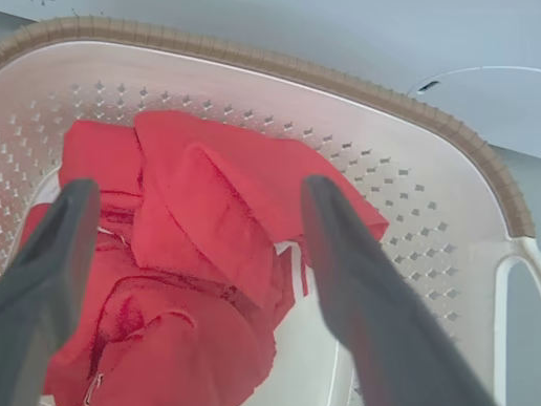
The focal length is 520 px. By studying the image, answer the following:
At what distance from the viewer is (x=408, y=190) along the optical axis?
0.325 meters

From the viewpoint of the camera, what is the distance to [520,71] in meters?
0.327

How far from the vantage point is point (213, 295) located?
0.287 meters

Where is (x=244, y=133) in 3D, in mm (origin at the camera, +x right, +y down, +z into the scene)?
(-16, -40, 298)

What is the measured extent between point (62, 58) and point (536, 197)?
419 millimetres

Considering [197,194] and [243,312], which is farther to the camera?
[243,312]

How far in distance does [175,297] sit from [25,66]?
5.50 inches

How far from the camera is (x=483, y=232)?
302 mm

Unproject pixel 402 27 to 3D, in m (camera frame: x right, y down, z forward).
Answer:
(0.076, -0.102, 0.304)

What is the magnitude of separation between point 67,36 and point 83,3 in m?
0.101

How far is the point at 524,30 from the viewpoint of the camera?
0.289m

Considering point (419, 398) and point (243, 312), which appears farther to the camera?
point (243, 312)

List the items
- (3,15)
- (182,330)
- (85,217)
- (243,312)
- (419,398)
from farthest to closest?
(3,15) > (243,312) > (182,330) > (85,217) > (419,398)

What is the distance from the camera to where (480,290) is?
304mm

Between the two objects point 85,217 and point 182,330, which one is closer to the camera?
point 85,217

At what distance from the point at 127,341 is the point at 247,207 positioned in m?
0.090

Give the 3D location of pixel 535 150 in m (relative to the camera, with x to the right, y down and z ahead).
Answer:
(0.206, -0.042, 0.427)

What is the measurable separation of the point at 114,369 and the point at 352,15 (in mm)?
230

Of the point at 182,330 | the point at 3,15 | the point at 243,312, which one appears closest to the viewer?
the point at 182,330

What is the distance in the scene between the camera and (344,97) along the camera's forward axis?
11.11 inches

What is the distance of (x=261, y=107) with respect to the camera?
11.63 inches

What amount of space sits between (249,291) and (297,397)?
0.476ft

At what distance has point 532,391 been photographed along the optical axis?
1.409ft
